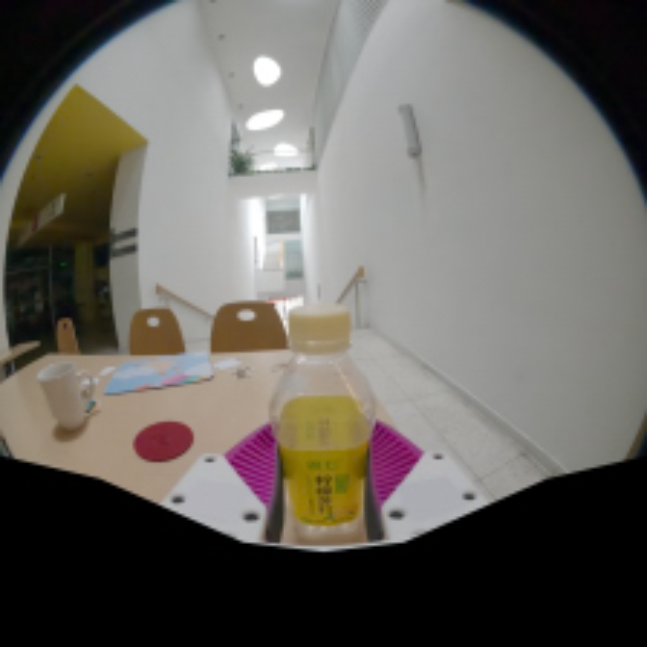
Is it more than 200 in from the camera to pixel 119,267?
No
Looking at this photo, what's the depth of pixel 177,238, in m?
3.759 m
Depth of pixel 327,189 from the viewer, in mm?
4966 mm
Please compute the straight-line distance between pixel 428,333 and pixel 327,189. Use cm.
410.2 cm
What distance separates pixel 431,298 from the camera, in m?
2.208 m
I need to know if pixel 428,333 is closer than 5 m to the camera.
Yes
